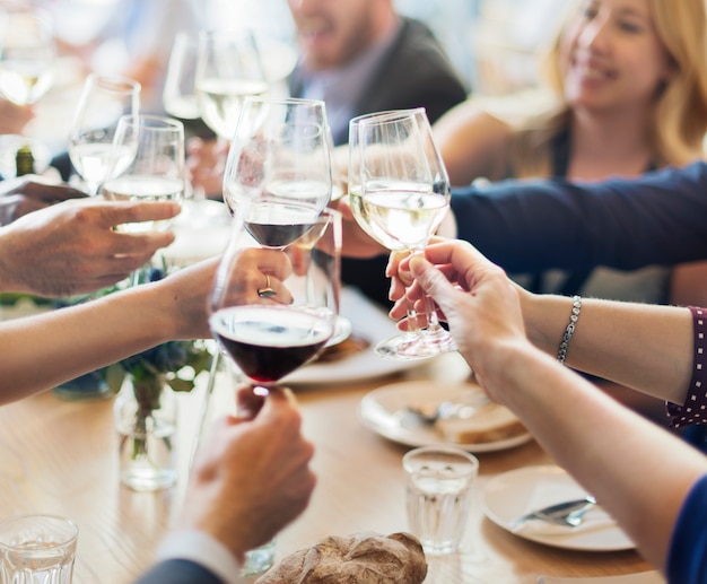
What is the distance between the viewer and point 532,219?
1.87 metres

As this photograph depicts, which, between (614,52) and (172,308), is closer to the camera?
(172,308)

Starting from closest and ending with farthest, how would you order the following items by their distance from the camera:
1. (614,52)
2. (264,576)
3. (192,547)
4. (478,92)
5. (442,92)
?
(192,547), (264,576), (614,52), (442,92), (478,92)

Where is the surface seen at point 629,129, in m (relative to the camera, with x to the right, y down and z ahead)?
(0.69, -0.41, 2.40)

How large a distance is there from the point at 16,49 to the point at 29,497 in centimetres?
131

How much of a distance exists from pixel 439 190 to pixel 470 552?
0.40 metres

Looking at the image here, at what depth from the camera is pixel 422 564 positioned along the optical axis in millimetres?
915

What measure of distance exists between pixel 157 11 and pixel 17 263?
307 centimetres

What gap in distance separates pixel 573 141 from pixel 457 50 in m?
3.93

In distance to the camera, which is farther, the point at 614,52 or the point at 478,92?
the point at 478,92

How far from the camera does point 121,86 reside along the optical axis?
155 centimetres

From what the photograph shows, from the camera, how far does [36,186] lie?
4.78ft

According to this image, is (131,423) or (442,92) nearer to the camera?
(131,423)

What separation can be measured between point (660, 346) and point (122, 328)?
61cm

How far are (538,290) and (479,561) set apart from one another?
47.3 inches

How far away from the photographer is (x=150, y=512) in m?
1.14

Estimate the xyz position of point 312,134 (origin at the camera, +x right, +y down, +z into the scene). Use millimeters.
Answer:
(-48, -183, 1119)

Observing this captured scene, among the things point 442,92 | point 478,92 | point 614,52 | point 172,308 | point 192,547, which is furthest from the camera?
point 478,92

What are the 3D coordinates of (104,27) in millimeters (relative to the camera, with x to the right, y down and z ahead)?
(-1416, -1503, 5453)

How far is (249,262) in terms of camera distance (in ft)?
2.46

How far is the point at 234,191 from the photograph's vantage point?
1.08 metres

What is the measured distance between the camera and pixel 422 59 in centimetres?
281

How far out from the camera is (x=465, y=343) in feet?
2.68
